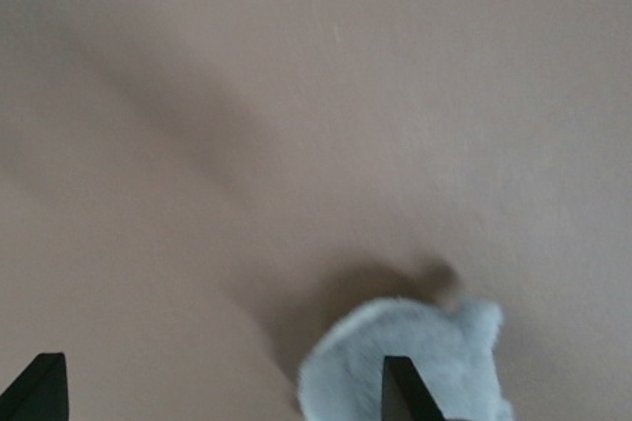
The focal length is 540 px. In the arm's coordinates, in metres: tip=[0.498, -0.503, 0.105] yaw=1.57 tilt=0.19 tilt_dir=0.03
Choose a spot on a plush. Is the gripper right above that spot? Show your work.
Plush: pixel (449, 344)
Spot straight below the gripper: (236, 247)
Error right in the image ≈ 0.093 m
Error up in the image ≈ -0.026 m
Image right, in the arm's axes = (cos(yaw), sin(yaw)) = (cos(1.57), sin(1.57)) = (0.001, 1.000)
Image up, in the arm's axes = (-sin(yaw), cos(yaw)) = (-1.000, 0.001)
Move = error right · image right + error up · image up = 0.093 · (0.001, 1.000) + (-0.026) · (-1.000, 0.001) = (0.026, 0.093) m
New position = tip + move = (0.498, -0.503) + (0.026, 0.093) = (0.524, -0.410) m
Length of the move = √(0.026² + 0.093²) = 0.097 m
Lined up (within 0.02 m)? 0.097 ≥ 0.02, so no
